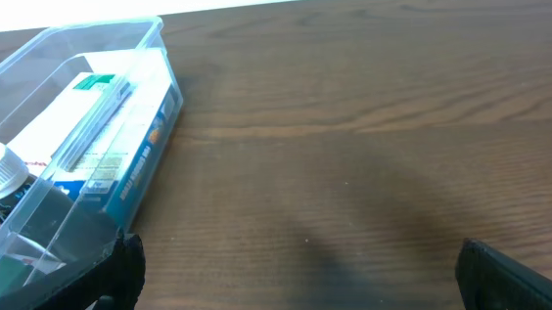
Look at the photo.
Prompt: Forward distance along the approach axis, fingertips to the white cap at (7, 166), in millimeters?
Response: about 79 millimeters

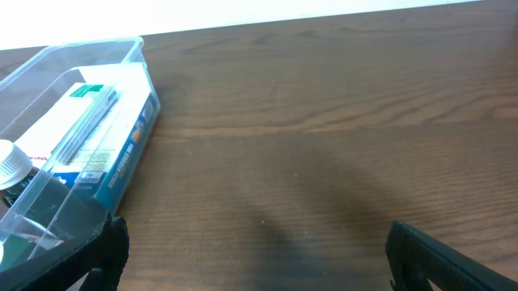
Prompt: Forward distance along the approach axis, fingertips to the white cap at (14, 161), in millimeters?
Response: about 78 millimeters

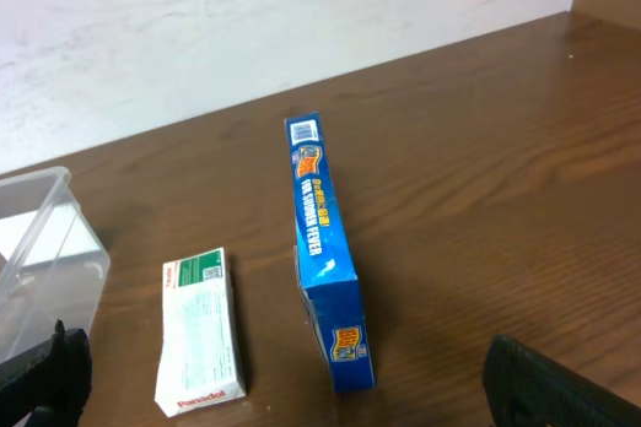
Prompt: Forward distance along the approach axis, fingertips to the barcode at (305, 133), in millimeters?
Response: about 204 millimeters

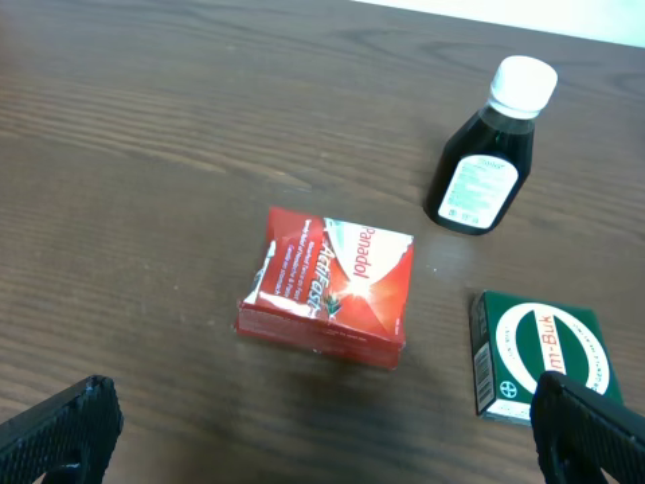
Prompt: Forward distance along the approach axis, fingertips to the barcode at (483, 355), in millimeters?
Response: about 105 millimeters

